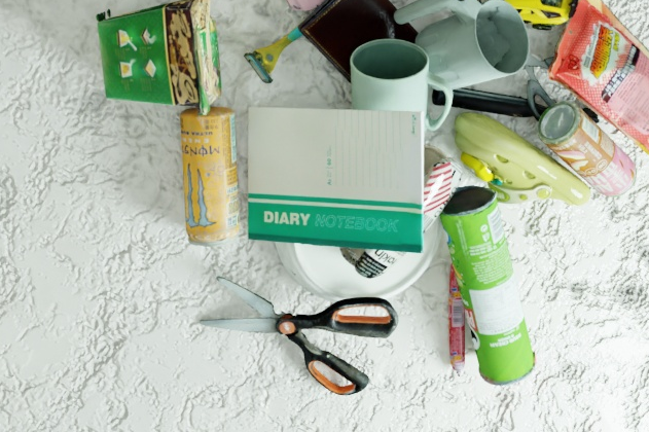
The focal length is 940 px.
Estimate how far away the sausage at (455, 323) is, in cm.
114.3
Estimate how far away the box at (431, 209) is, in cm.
104.8
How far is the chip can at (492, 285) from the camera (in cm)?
110.1
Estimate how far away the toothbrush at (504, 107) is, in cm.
111.8
